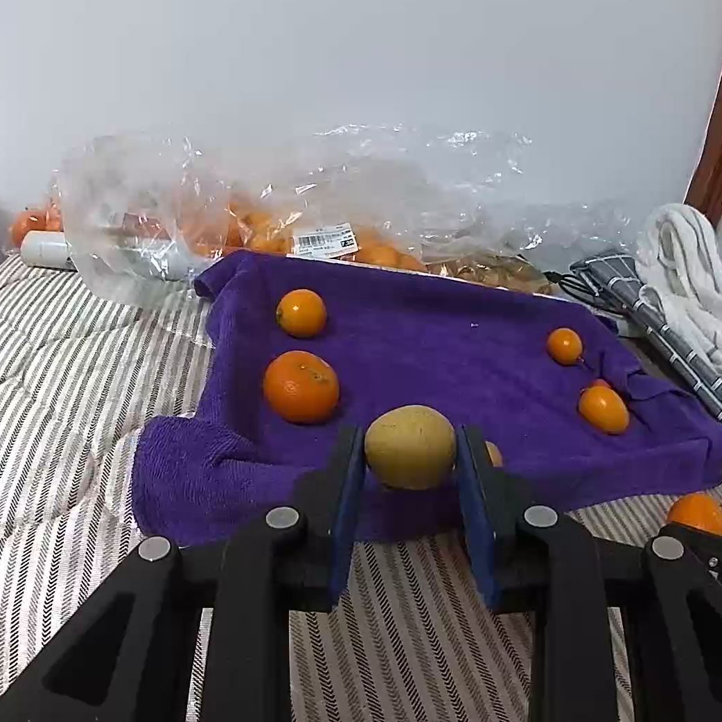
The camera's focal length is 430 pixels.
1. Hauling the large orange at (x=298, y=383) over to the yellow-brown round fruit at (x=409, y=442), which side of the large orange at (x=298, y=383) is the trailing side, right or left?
left
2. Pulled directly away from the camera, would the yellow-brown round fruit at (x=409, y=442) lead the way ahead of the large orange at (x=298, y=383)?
no
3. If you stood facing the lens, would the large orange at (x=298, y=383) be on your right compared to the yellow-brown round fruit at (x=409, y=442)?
yes
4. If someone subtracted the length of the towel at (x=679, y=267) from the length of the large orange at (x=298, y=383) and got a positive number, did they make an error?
yes
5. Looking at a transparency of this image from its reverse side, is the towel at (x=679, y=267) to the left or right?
left
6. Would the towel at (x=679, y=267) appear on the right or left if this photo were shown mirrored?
left
